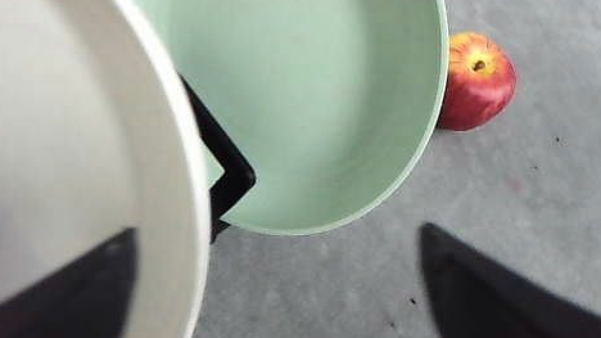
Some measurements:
**tcp to the green plate at pixel 283,25 along the approach axis, how far
(Unit: centimetres)**
19.7cm

**How far does the arm still need to advance before the fingertips are even with the white plate at pixel 1,140 in centimetres?**
10.7cm

**Tell me which way, left or right, the TCP should go for the white plate at pixel 1,140.**
Left

